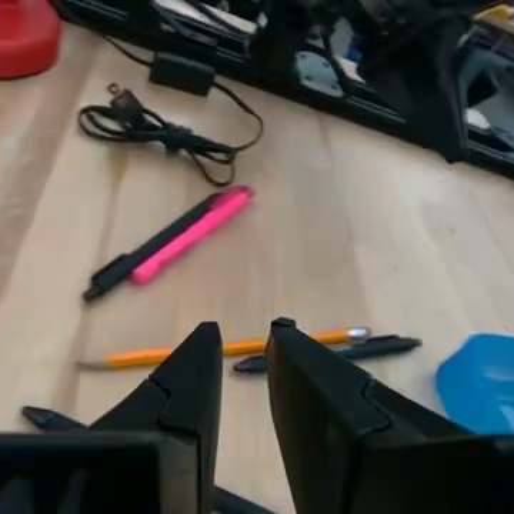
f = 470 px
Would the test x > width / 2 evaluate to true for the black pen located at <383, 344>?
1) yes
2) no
1)
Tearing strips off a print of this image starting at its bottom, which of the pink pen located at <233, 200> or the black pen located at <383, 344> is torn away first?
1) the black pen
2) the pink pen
1)
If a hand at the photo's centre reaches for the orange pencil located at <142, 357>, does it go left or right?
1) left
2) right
1)
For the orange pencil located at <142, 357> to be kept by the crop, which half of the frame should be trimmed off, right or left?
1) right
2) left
1)
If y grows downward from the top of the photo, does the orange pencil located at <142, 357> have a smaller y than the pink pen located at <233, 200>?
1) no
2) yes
1)
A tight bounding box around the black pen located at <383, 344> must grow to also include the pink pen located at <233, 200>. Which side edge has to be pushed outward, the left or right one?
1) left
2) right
1)
